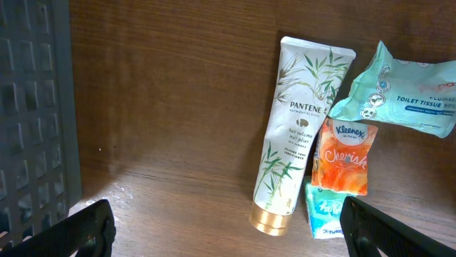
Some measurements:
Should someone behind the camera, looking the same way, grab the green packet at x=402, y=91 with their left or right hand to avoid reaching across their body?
right
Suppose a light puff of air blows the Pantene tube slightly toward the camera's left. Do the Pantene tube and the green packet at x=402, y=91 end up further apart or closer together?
further apart
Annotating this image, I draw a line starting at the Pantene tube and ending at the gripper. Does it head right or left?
left
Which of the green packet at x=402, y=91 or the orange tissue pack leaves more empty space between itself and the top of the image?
the orange tissue pack
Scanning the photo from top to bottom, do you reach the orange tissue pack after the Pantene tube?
yes
